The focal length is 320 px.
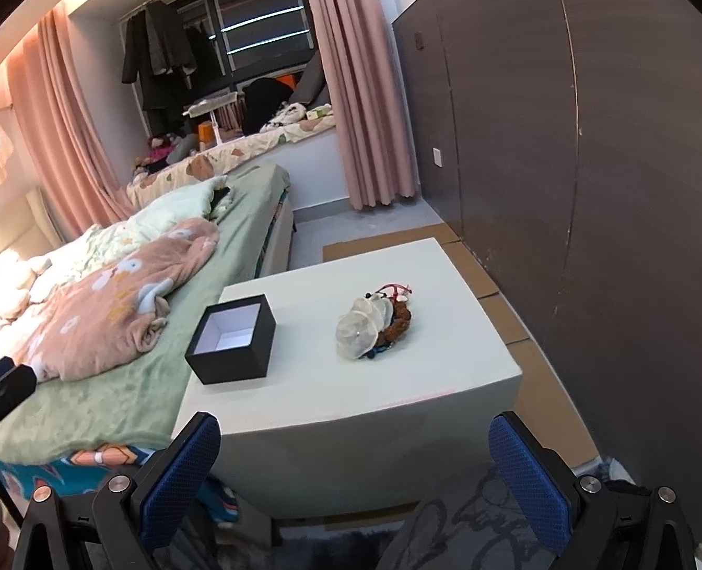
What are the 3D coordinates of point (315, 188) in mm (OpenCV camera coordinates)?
(-224, -613, 1975)

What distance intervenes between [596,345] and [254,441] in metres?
0.723

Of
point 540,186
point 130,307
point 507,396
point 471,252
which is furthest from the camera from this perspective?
point 471,252

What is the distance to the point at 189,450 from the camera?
7.8 centimetres

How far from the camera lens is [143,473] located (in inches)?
2.45

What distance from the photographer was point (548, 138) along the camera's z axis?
2.003 ft

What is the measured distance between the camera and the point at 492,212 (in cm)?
105.2

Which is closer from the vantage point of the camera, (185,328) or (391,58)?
(185,328)

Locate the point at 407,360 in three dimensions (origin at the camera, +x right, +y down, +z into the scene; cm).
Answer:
(6.8, 9.1, 37.7)

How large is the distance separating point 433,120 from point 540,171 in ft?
2.828

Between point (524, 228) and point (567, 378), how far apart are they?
447 millimetres

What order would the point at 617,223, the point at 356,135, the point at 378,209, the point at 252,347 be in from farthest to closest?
the point at 378,209 → the point at 356,135 → the point at 617,223 → the point at 252,347

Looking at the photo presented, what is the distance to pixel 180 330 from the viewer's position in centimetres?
54.7

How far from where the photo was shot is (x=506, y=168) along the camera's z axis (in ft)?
2.839

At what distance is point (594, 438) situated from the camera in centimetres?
56.1

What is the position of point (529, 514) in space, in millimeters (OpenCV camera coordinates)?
(52, 64, 64)

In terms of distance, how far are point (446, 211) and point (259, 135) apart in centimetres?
118.0

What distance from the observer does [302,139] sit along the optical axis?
5.886 feet

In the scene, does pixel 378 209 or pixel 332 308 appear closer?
pixel 332 308

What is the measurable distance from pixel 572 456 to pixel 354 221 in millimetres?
1648

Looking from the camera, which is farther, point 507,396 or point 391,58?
point 391,58

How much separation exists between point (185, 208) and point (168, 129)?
1575mm

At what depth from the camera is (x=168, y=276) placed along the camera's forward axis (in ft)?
2.231
